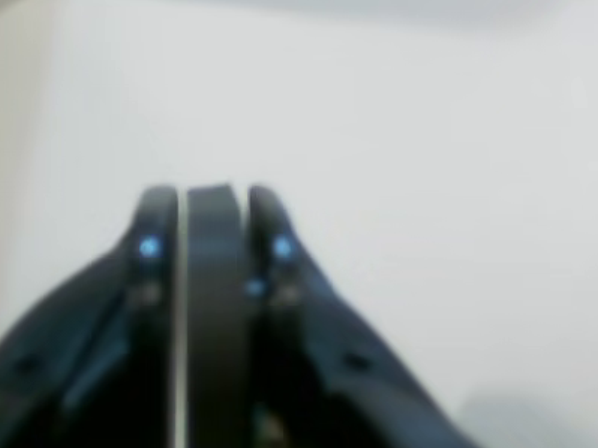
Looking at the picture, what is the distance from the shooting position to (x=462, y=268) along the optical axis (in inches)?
8.74

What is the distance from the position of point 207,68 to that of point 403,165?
6.7cm

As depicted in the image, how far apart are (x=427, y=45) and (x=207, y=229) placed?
148 mm

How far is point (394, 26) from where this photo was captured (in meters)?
0.240

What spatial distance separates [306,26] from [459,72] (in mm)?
47

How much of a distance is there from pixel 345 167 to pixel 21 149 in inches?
4.12

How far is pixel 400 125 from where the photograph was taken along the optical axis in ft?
0.768

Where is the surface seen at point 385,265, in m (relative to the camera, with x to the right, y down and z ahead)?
(0.023, 0.012, 0.226)

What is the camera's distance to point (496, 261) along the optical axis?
0.221m

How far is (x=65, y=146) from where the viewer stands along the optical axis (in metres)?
0.254

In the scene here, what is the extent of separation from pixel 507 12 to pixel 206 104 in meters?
0.088

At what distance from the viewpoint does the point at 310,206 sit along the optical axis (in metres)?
0.234

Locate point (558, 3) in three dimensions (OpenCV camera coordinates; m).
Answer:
(0.068, -0.059, 0.232)

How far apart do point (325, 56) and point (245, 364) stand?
16.1 centimetres

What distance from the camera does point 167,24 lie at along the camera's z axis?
10.07 inches

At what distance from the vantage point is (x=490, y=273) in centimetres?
22.0

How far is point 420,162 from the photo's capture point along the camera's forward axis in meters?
0.231

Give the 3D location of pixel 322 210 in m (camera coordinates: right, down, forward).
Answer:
(0.006, -0.003, 0.233)
